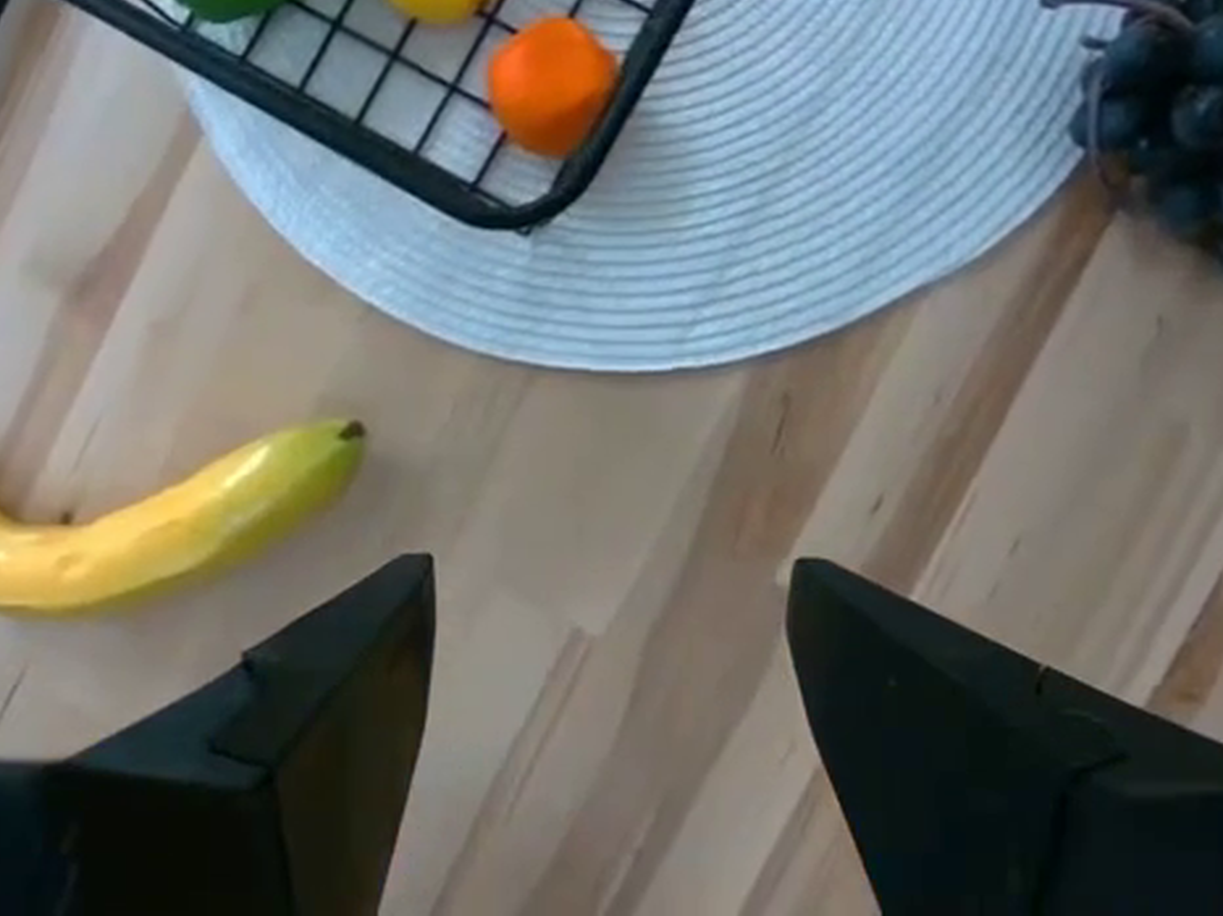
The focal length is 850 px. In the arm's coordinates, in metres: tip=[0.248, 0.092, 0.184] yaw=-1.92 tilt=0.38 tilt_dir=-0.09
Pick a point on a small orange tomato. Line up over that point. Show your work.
Small orange tomato: pixel (555, 64)
Where the gripper would land: (637, 516)
Offset right in the image ≈ -0.025 m
Offset up in the image ≈ 0.148 m
Image right, in the arm's axes = (cos(yaw), sin(yaw)) = (cos(-1.92), sin(-1.92)) = (-0.342, -0.940)
Image up, in the arm's axes = (-sin(yaw), cos(yaw)) = (0.940, -0.342)
Move = offset right * image right + offset up * image up = -0.025 * (-0.342, -0.940) + 0.148 * (0.940, -0.342) = (0.148, -0.027) m
Goal = tip + move = (0.248, 0.092) + (0.148, -0.027) = (0.396, 0.065) m
Length of the move = sqrt(0.148^2 + (-0.027)^2) = 0.150 m
Already lined up (within 0.02 m)? 0.150 >= 0.02, so no
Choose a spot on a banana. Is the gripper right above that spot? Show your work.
Banana: pixel (24, 570)
Where the gripper would land: (637, 516)
Offset right in the image ≈ -0.212 m
Offset up in the image ≈ -0.019 m
Image right, in the arm's axes = (cos(yaw), sin(yaw)) = (cos(-1.92), sin(-1.92)) = (-0.342, -0.940)
Image up, in the arm's axes = (-sin(yaw), cos(yaw)) = (0.940, -0.342)
Move = offset right * image right + offset up * image up = -0.212 * (-0.342, -0.940) + (-0.019) * (0.940, -0.342) = (0.055, 0.206) m
Goal = tip + move = (0.248, 0.092) + (0.055, 0.206) = (0.303, 0.298) m
Length of the move = sqrt(0.055^2 + 0.206^2) = 0.213 m
Lined up (within 0.02 m)? 0.213 >= 0.02, so no
